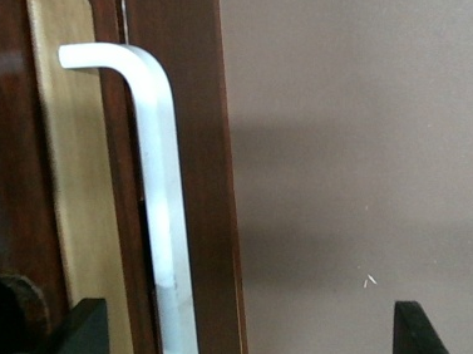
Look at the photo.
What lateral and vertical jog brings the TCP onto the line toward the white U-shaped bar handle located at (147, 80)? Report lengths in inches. 1.2 left and 3.2 up
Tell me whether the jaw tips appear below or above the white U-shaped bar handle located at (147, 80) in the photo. below
